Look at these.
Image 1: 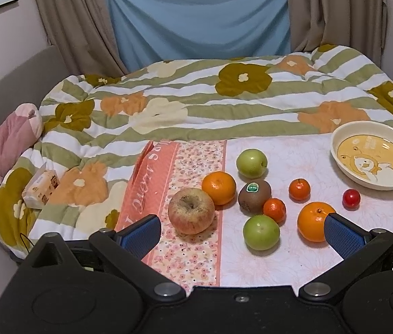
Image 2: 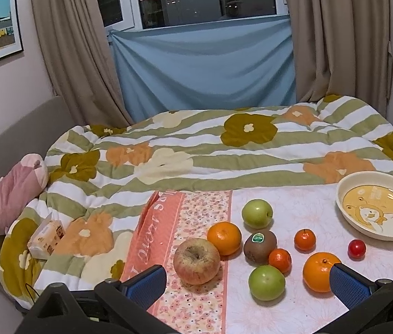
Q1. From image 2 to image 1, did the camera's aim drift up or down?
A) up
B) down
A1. B

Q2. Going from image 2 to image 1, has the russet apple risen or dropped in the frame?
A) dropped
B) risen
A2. B

